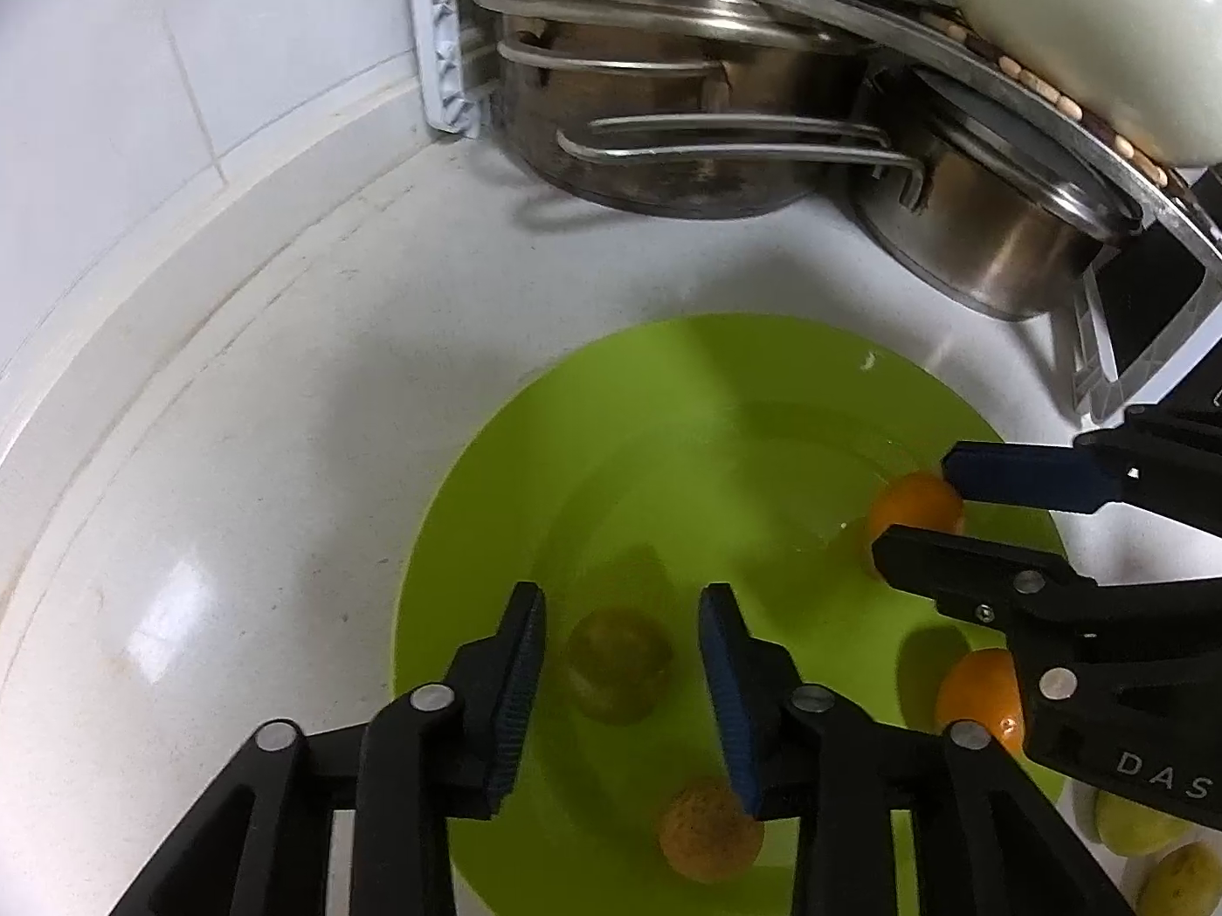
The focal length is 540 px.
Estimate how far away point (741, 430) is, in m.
0.178
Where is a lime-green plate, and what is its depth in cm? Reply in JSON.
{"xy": [699, 394], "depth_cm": 17.7}
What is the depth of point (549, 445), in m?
0.160
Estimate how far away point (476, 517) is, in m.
0.145
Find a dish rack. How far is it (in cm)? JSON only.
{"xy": [455, 42], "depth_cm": 20.9}
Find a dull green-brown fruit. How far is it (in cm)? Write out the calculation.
Position in the image: (617, 663)
Edges: (563, 666), (673, 666)
Span in the image = 673 - 563 = 110 px
Real span: about 2.7 cm
Distance = focal length * real span / span in the image = 540 * 2.7 / 110 = 13.3 cm
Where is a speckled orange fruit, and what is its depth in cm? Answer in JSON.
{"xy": [710, 829], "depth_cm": 10.1}
